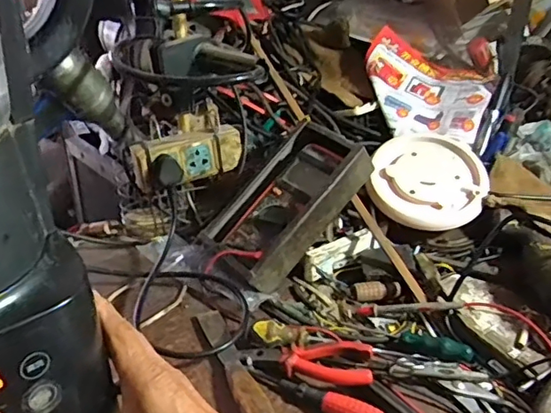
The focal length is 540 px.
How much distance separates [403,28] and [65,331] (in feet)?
2.62

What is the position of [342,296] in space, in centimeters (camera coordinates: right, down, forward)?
(7.8, 10.5, 62.2)

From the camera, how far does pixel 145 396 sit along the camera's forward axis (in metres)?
0.36

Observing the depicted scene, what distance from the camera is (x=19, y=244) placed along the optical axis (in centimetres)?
31.1

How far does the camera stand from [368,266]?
644 mm

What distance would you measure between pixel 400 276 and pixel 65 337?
39.6cm

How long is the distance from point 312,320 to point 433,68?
1.729 ft

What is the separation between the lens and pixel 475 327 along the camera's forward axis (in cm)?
56.0

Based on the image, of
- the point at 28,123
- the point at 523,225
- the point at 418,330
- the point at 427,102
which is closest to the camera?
the point at 28,123

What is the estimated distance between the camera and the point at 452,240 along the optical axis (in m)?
0.69

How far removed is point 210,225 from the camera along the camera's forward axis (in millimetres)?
686

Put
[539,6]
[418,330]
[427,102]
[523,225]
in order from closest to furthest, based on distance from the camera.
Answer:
[418,330] → [523,225] → [427,102] → [539,6]

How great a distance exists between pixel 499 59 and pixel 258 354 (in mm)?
703

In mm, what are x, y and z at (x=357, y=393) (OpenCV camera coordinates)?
(74, 170, 483)

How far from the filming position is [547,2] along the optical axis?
3.512ft

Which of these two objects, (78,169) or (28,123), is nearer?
(28,123)

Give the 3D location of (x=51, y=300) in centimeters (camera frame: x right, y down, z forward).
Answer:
(-13.2, 5.5, 32.1)

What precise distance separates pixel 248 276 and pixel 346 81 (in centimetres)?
44.1

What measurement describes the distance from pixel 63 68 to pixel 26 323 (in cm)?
34.7

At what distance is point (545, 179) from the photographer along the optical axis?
0.78 m

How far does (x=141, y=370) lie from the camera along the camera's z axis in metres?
0.37

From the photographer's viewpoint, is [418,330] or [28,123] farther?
[418,330]

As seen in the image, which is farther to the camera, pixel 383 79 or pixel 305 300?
pixel 383 79
